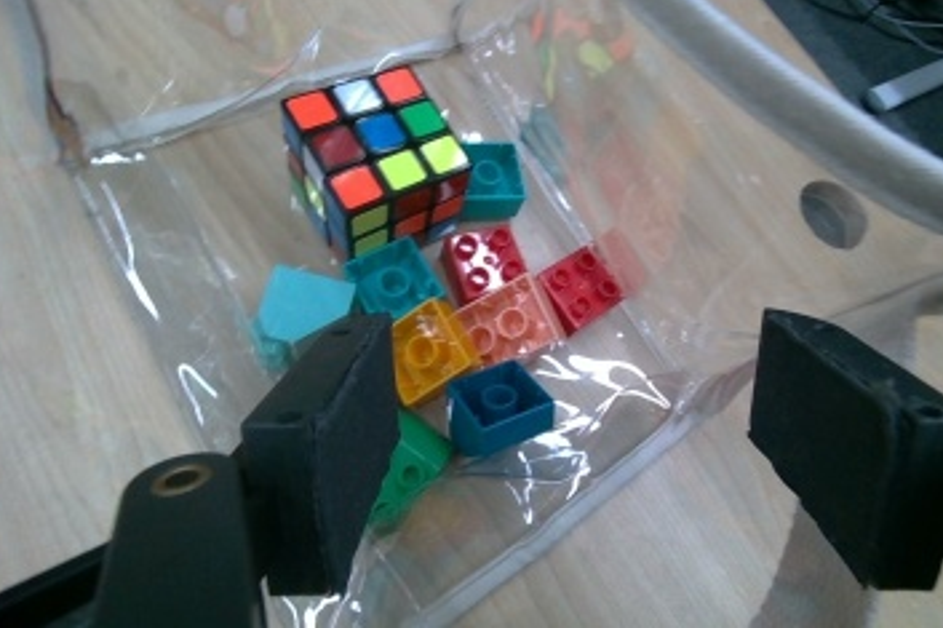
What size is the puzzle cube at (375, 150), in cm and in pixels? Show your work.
True size: about 6.5 cm
Endpoints: (357, 78), (397, 239)
Size in the image = sqrt((397 - 357)^2 + (239 - 78)^2) = 166 px
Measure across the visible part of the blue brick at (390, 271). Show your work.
True size: about 2.8 cm
Endpoints: (381, 250), (408, 311)
Size in the image = sqrt((408 - 381)^2 + (311 - 250)^2) = 67 px
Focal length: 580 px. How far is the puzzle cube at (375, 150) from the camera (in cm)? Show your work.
Depth = focal length * true size / size in the image = 580 * 6.5 / 166 = 22.7 cm
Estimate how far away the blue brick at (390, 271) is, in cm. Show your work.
Depth = focal length * true size / size in the image = 580 * 2.8 / 67 = 24.2 cm
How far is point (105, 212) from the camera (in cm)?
24.1
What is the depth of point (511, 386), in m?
0.234
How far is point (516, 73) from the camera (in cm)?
33.1
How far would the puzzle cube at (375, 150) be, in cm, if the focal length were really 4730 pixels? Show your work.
Depth = focal length * true size / size in the image = 4730 * 6.5 / 166 = 185.2 cm
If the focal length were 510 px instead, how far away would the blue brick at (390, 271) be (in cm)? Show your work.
Depth = focal length * true size / size in the image = 510 * 2.8 / 67 = 21.3 cm
